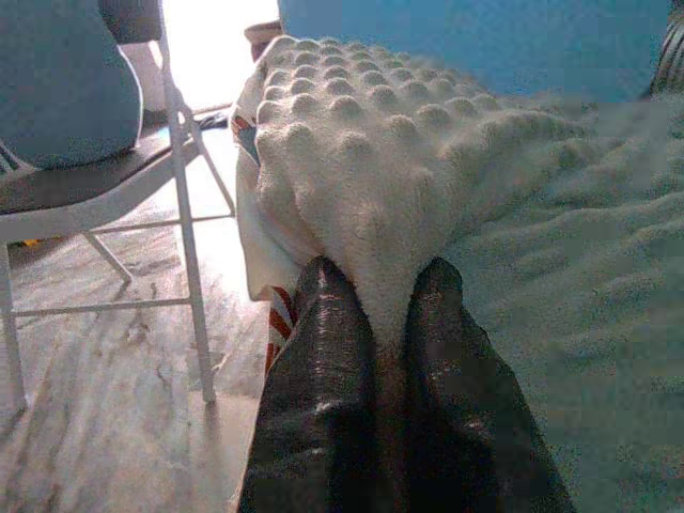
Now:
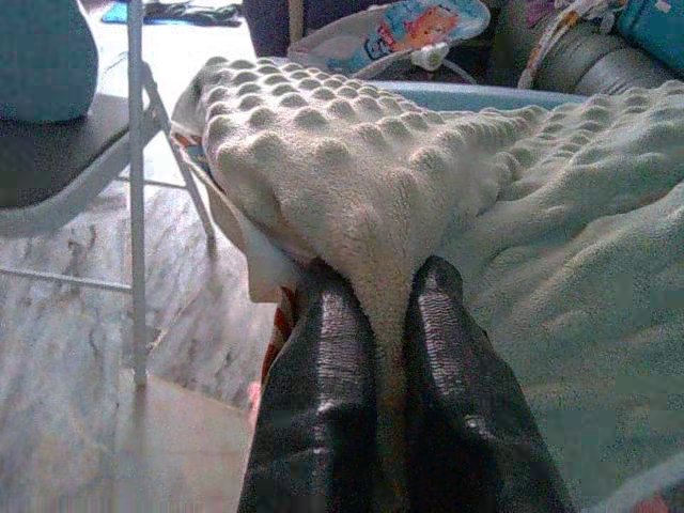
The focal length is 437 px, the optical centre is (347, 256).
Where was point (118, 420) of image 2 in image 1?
[190, 438]
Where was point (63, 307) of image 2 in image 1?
[131, 351]
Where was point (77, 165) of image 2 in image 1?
[126, 173]
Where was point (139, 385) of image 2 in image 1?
[208, 403]
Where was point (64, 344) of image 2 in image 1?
[134, 381]
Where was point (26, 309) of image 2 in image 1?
[98, 359]
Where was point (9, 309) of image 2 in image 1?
[82, 363]
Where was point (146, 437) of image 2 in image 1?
[220, 449]
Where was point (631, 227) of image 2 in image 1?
out of view
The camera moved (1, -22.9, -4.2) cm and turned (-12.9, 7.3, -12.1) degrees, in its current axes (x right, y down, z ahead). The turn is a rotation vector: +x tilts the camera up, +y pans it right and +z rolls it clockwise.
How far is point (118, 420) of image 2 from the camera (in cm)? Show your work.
Same point in image 1: (190, 438)
Lens distortion: small
Without the rotation = (190, 438) rotated by (12.9, -7.3, 12.1) degrees = (110, 297)
Shift in y = 297 - 420 = -123 px
Pixels from centre = 297 - 256 = 41 px
Depth = (focal length * move down - pixels from centre * move ahead) / shift = (437 * (-22.9) - 41 * (-4.2)) / (-123) = (-10007.3 - (-172.2)) / (-123) = -9835.1 / (-123) = 80.0 cm
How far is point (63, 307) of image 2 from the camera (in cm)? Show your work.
Same point in image 1: (131, 351)
Lens distortion: small
Without the rotation = (131, 351) rotated by (12.9, -7.3, 12.1) degrees = (54, 199)
Shift in y = 199 - 307 = -108 px
Pixels from centre = 199 - 256 = -57 px
Depth = (focal length * move down - pixels from centre * move ahead) / shift = (437 * (-22.9) - (-57) * (-4.2)) / (-108) = (-10007.3 - 239.4) / (-108) = -10246.7 / (-108) = 94.9 cm
